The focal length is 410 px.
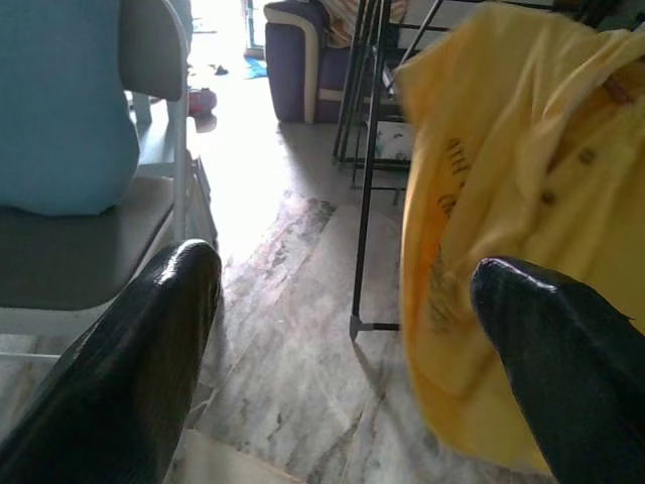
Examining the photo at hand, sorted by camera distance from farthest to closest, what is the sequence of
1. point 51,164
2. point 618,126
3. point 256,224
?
1. point 256,224
2. point 51,164
3. point 618,126

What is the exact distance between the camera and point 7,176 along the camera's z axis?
60.0 centimetres

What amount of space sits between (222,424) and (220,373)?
0.357 feet

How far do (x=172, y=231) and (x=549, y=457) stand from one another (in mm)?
655

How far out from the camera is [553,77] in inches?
13.49

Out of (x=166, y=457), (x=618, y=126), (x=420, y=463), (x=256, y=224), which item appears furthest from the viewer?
(x=256, y=224)

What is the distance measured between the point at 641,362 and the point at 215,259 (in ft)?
0.28

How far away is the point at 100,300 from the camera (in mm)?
504

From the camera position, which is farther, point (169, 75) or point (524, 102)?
point (169, 75)

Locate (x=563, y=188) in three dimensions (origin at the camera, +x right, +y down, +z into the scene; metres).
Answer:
(0.211, -0.047, 0.356)

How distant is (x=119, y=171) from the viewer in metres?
0.62

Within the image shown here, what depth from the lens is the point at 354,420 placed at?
0.80 meters

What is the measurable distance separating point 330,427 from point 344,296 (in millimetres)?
339

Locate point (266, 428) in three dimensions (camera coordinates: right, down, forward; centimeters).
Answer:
(-11.2, 36.0, 77.9)

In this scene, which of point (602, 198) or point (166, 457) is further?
point (602, 198)

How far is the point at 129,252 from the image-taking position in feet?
1.89

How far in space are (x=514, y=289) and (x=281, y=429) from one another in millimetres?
788

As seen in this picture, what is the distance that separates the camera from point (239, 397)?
0.82m

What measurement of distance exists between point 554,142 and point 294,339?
0.72 metres

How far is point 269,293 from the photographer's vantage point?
1.04 meters

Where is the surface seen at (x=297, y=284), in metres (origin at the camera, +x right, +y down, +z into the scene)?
(-0.071, 0.115, 1.067)

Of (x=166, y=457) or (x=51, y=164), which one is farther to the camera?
(x=51, y=164)

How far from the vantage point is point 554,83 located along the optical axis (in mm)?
342
